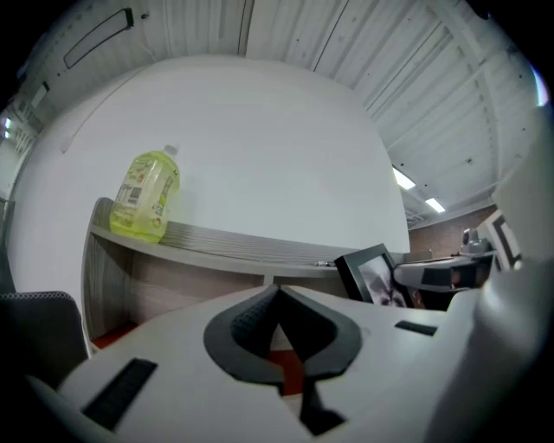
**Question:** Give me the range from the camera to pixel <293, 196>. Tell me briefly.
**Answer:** From the lens, pixel <293, 196> is about 34.5 cm away.

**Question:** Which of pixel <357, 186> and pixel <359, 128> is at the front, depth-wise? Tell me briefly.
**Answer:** Comparing pixel <357, 186> with pixel <359, 128>, the nearer to the camera is pixel <357, 186>.

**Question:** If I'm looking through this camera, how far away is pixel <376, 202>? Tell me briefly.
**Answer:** The estimated depth of pixel <376, 202> from the camera is 42.4 cm.

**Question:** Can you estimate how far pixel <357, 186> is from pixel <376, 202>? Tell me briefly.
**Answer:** Pixel <376, 202> and pixel <357, 186> sit about 10.1 cm from each other.

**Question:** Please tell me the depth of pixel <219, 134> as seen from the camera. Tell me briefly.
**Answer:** In camera coordinates, pixel <219, 134> has a depth of 34.9 cm.

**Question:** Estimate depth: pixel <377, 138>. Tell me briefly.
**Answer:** The z-distance from the camera to pixel <377, 138> is 60.6 cm.

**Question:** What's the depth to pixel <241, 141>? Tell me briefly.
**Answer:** Seen from the camera, pixel <241, 141> lies at a depth of 35.8 cm.

